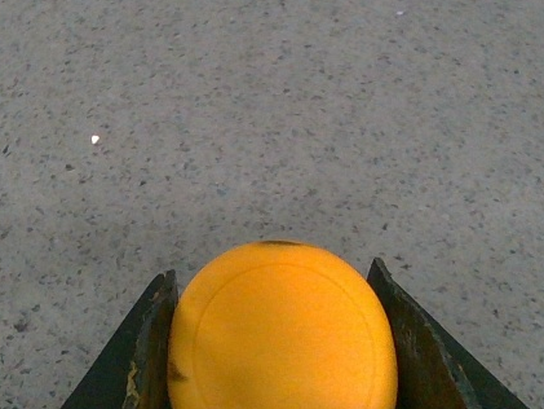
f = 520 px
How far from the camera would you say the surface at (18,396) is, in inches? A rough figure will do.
6 in
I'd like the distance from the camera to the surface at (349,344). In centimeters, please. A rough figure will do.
8 cm
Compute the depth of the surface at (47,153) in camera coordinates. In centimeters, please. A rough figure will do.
20 cm
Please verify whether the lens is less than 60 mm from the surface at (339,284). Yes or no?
no
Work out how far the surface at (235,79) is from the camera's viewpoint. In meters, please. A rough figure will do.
0.24 m
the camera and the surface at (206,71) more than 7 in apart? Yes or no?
yes
